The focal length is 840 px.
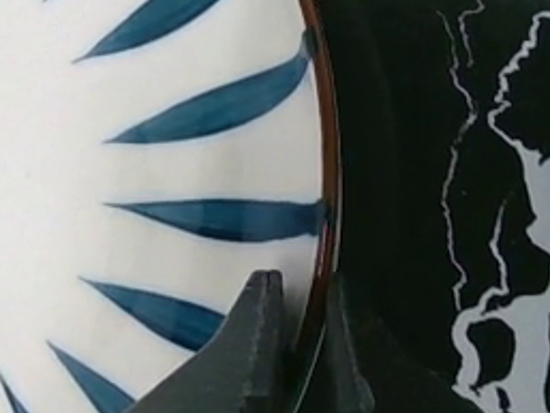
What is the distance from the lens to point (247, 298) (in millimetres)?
131

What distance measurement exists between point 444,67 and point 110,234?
0.076 meters

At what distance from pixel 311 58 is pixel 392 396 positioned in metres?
0.075

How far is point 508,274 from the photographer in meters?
0.167

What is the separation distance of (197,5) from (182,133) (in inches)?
0.96

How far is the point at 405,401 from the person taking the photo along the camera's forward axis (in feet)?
0.292

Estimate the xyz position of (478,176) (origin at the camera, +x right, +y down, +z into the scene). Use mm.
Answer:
(42, -6, 170)

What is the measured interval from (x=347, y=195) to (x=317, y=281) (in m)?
0.037

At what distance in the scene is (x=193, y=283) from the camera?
0.159 m

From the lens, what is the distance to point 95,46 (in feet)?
0.548

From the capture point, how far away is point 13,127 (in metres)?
0.175

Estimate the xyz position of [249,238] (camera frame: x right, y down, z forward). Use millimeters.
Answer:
(-5, 6, 154)

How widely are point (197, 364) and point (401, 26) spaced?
3.91 inches

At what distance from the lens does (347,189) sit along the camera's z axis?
0.177 m

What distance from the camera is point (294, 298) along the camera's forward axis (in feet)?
0.486

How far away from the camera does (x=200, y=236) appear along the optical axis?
159 mm

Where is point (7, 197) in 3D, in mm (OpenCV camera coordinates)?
(-55, -2, 176)

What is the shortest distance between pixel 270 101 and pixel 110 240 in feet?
0.142
